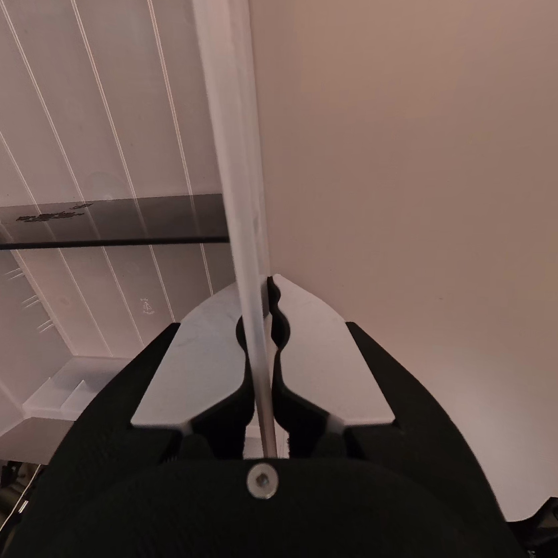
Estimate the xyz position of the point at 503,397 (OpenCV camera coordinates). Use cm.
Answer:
(16.3, 8.8, 20.0)

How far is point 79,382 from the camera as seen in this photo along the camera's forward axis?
0.649 feet

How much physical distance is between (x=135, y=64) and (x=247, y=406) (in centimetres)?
15.8

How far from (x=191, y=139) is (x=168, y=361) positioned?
0.378 ft

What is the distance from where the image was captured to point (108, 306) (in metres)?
0.193

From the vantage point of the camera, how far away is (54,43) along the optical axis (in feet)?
0.417

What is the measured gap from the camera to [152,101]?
0.134 m

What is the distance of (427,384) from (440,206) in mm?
133

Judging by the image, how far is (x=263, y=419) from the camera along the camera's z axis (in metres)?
0.098

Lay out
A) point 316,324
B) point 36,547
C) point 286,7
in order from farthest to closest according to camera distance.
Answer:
point 286,7 > point 316,324 > point 36,547

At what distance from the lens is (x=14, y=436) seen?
313 millimetres

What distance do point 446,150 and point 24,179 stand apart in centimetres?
22.9

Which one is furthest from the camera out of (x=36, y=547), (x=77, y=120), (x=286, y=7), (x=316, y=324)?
(x=77, y=120)

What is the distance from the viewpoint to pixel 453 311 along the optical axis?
172 millimetres

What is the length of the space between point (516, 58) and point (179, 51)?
0.140 m

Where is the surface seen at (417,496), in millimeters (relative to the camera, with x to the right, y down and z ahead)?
(24, 39, 47)

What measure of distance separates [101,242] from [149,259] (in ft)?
0.230

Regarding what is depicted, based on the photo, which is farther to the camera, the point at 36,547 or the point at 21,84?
the point at 21,84

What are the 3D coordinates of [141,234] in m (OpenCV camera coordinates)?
(-0.056, -0.017, 0.107)

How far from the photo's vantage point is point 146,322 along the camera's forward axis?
0.646 feet

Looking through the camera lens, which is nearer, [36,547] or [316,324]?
[36,547]

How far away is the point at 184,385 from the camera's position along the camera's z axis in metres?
0.070

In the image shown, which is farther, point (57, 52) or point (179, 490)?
point (57, 52)
